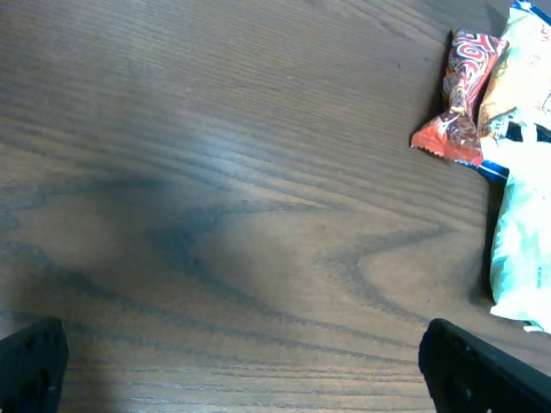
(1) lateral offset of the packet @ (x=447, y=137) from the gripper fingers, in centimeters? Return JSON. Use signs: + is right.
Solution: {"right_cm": 15.8}
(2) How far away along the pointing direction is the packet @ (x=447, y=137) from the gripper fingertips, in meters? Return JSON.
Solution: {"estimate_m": 0.210}
